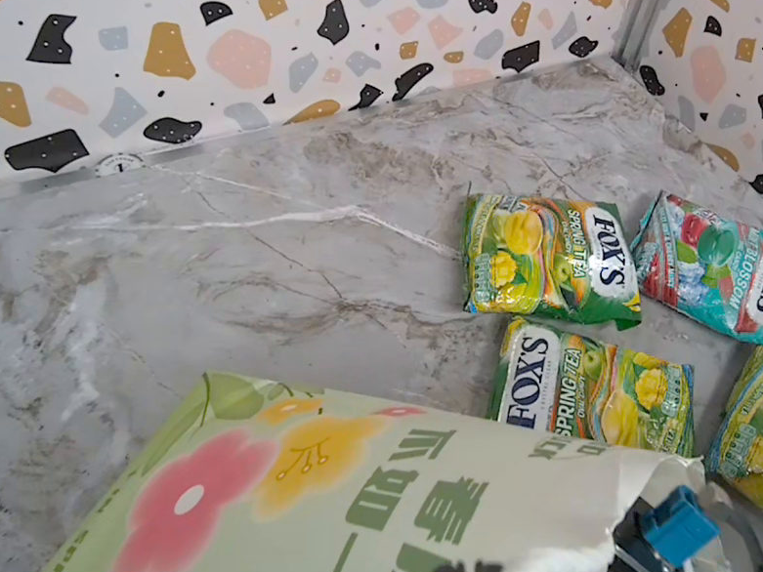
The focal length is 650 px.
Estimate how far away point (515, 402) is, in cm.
44.7
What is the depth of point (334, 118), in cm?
66.5
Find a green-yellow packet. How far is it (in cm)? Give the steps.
Location: (584, 388)
Edges: (499, 368), (692, 407)
Size in the image = sqrt((692 - 499)^2 + (407 - 368)^2) = 197 px
Real size: about 14.6 cm
Depth = focal length * real size / size in the image = 650 * 14.6 / 197 = 48.2 cm
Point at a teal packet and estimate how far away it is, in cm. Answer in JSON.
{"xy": [721, 270], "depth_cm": 55.8}
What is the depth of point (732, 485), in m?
0.470
